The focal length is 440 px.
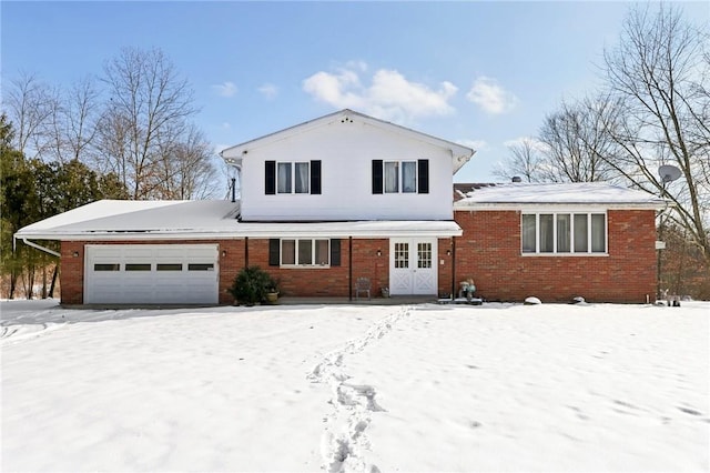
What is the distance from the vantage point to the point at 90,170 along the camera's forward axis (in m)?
22.2

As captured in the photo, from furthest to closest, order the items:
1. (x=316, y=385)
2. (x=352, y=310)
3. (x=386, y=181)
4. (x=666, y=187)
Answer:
1. (x=666, y=187)
2. (x=386, y=181)
3. (x=352, y=310)
4. (x=316, y=385)

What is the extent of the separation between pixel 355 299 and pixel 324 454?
11.2 m

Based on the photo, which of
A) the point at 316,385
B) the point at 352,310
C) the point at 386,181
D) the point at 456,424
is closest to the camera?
the point at 456,424

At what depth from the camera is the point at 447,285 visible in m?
15.5

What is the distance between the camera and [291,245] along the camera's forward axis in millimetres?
15617

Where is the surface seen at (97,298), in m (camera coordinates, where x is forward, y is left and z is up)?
(15.66, 9.12, -2.18)

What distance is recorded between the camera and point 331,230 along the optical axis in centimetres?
1451

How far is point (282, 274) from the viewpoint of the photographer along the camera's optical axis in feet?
51.0

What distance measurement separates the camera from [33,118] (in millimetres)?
26094

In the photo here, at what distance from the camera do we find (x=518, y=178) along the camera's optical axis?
20.9m

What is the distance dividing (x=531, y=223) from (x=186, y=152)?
24.3 meters

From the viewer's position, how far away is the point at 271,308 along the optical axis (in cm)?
1407

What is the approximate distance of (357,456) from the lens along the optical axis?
393cm

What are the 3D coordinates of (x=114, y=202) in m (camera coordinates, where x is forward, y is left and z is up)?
(19.44, 10.54, 1.49)

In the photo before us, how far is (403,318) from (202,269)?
7667mm

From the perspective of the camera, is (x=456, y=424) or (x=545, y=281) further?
(x=545, y=281)

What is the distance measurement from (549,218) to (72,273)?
16971 millimetres

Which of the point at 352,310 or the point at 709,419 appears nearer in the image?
the point at 709,419

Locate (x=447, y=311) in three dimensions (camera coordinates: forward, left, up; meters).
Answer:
(13.40, -2.80, -2.27)

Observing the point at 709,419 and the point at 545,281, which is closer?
the point at 709,419

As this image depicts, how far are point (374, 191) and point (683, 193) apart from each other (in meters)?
17.8

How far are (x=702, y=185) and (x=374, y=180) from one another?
1688cm
